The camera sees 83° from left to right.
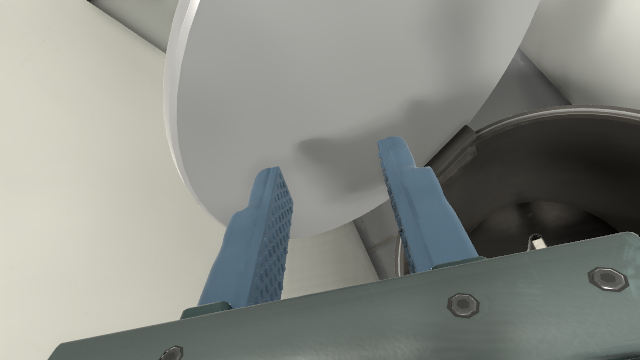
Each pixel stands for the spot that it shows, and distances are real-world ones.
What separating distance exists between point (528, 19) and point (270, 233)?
0.237 m

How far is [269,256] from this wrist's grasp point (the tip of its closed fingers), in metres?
0.053

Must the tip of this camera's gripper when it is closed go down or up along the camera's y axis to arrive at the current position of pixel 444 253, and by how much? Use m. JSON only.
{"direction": "down", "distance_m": 0.020}

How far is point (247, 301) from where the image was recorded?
8.9 centimetres

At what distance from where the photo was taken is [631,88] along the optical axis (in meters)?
0.417

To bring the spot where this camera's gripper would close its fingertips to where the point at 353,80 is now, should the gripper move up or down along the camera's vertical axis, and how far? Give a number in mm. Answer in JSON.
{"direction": "up", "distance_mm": 47}

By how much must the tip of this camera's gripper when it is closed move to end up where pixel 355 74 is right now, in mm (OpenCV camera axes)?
(12, -50, 28)

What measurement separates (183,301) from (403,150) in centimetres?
20.2

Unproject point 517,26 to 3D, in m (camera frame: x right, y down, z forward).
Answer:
(0.132, -0.102, 0.241)

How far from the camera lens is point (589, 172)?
1.258 feet

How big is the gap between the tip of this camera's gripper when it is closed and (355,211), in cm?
13.9

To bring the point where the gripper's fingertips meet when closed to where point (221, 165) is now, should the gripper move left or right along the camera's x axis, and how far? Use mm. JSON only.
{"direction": "left", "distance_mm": 51}

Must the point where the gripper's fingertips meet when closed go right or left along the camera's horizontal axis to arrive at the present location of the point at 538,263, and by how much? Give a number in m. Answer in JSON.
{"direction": "right", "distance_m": 0.030}

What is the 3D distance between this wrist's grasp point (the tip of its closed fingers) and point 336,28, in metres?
0.062

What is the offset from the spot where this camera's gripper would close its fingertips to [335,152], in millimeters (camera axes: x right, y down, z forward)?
(4, -13, 63)

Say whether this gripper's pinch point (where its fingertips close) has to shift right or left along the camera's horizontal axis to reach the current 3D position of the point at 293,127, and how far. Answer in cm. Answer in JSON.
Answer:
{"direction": "left", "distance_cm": 1.9}

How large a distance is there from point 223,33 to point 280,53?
1.04 inches

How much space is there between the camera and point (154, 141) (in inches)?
12.76

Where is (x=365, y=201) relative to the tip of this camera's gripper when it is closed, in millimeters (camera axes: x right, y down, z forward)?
(30, 20, 133)

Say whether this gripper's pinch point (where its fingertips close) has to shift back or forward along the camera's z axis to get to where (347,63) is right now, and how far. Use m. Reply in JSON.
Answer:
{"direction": "forward", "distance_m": 0.020}
